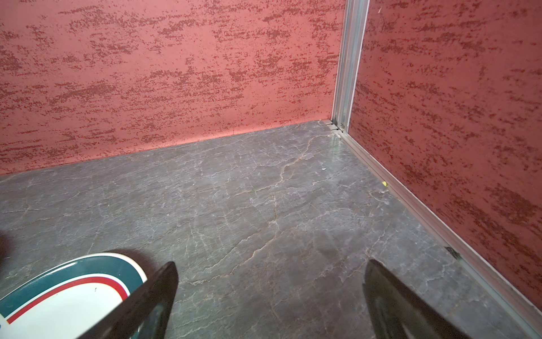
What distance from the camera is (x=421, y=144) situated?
301 millimetres

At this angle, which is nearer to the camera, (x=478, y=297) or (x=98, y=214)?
(x=478, y=297)

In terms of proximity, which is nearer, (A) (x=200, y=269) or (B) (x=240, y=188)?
(A) (x=200, y=269)

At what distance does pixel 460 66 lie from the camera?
233mm

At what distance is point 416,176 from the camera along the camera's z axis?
0.320m

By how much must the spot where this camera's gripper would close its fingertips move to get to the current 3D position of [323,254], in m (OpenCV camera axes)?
(0.064, 0.044, 0.120)

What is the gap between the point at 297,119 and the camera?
1.627 feet

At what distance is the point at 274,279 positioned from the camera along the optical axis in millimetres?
199

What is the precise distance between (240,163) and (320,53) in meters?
0.290

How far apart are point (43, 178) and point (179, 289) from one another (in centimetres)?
40.6

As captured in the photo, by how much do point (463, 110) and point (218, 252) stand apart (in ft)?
1.132

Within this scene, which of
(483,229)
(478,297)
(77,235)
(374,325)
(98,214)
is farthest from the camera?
(98,214)

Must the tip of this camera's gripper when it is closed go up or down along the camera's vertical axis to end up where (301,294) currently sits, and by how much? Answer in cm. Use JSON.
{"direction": "down", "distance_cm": 6.8}

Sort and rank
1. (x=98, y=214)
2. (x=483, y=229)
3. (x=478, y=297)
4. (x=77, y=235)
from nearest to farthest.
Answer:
(x=478, y=297) < (x=483, y=229) < (x=77, y=235) < (x=98, y=214)

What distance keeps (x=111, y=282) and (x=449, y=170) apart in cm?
43.9

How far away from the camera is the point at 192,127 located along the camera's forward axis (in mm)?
453

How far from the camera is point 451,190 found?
26.8cm

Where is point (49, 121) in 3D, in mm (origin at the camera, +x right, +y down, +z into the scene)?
(-446, -83, 387)

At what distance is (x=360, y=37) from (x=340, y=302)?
44.0 cm

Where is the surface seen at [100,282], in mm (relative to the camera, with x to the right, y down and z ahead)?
(-179, 118, 203)

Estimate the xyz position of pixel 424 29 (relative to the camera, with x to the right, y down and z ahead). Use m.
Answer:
(0.223, -0.179, 0.269)

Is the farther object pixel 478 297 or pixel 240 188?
pixel 240 188

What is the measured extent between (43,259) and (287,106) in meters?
0.475

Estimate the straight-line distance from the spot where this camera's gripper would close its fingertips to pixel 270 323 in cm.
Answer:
11.2

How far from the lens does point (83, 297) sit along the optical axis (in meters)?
0.195

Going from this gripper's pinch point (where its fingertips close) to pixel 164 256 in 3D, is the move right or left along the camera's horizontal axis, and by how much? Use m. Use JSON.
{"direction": "left", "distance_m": 0.123}

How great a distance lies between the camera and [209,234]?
0.810ft
